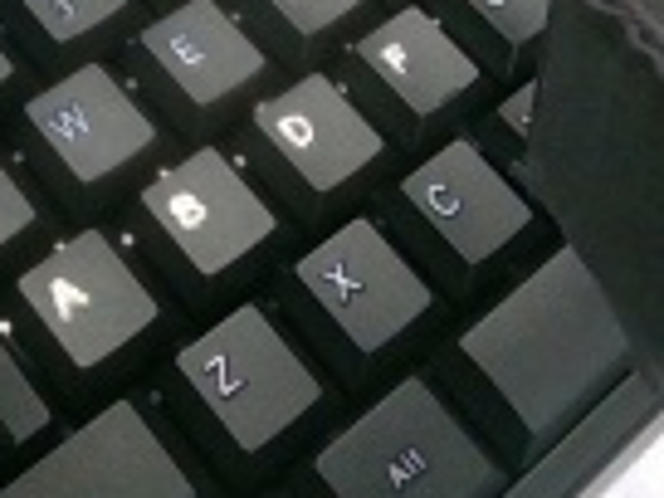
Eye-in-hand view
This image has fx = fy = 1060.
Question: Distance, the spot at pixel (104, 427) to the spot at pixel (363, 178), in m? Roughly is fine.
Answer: 0.05 m.

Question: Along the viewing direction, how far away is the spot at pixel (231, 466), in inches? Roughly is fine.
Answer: 5 in.

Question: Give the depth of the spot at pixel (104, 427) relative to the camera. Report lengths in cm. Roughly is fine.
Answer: 12 cm.

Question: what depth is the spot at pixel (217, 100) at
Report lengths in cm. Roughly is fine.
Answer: 14 cm.

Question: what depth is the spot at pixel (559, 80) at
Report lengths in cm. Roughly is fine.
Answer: 10 cm.

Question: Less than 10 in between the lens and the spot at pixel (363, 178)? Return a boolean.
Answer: True

